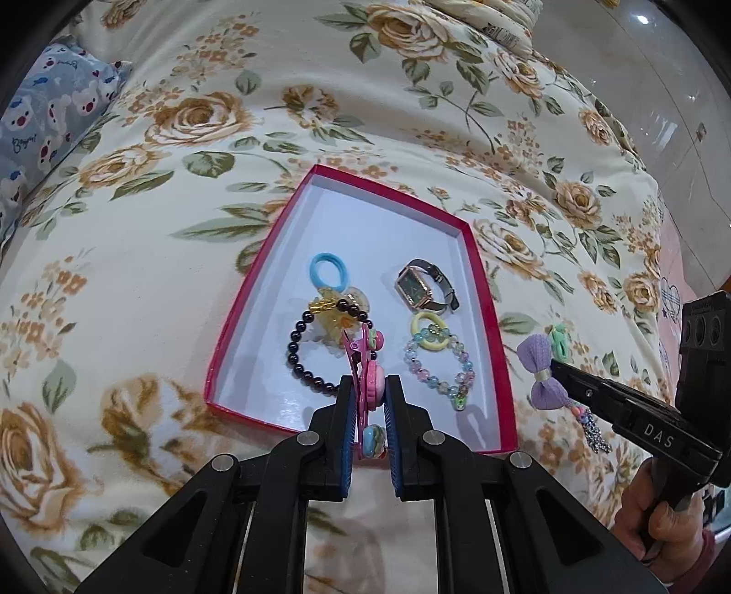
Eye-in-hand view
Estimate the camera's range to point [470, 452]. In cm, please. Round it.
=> 7 centimeters
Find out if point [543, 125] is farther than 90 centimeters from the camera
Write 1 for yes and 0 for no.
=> 0
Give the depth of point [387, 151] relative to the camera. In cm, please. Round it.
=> 42 centimeters
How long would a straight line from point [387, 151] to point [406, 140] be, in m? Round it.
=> 0.07 meters
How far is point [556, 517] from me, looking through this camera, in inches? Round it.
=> 2 inches
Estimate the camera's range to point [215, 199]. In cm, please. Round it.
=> 26 centimeters
